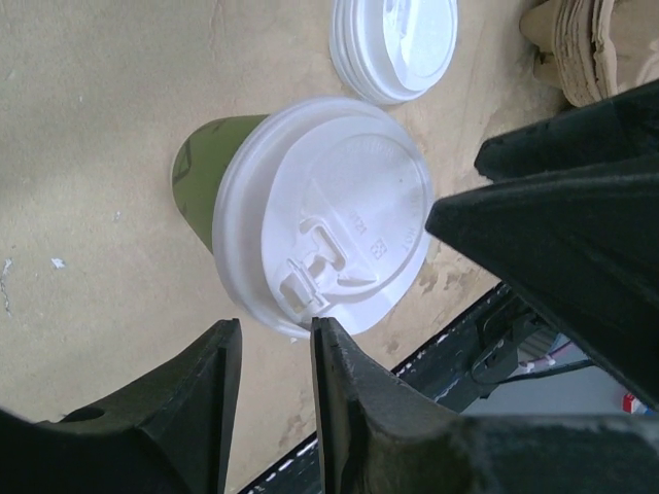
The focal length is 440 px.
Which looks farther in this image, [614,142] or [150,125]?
[150,125]

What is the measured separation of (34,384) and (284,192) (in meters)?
0.19

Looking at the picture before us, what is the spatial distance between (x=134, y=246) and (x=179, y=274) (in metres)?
0.03

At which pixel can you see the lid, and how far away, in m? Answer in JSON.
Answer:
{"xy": [321, 211], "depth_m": 0.147}

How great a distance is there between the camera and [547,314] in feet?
0.40

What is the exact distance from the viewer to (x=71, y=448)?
0.04 m

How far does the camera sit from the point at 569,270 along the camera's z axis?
0.385 feet

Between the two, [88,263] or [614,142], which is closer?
[614,142]

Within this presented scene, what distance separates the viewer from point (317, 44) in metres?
0.26

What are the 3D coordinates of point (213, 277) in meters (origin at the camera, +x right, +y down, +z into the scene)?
(-0.071, 0.019, 0.268)

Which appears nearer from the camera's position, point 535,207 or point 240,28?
point 535,207

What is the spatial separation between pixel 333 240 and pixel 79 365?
0.579 feet

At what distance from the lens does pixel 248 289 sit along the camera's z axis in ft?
0.47

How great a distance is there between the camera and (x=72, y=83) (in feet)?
0.64

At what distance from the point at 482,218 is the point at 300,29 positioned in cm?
18.2

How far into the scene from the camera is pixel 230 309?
282mm

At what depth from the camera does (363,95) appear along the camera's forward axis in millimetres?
283

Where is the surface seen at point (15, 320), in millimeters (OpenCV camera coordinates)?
(-157, 37, 210)
